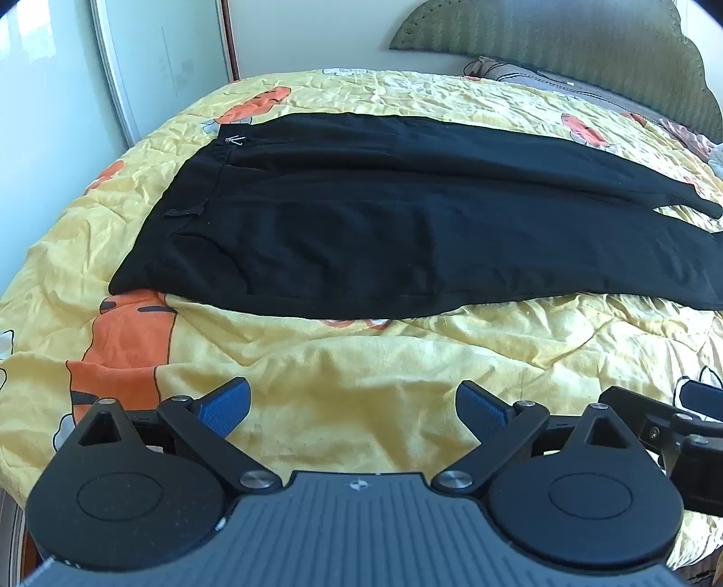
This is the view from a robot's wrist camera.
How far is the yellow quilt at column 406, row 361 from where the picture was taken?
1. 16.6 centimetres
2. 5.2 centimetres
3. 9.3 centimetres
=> 1
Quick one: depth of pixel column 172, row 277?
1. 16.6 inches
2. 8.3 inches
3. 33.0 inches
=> 2
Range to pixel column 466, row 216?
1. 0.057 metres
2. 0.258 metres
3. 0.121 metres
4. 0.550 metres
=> 2
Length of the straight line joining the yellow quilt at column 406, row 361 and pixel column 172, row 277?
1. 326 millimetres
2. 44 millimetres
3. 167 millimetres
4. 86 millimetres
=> 3
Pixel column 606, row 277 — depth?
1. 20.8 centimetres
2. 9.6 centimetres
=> 1
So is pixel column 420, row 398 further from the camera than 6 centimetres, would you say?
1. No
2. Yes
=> 2
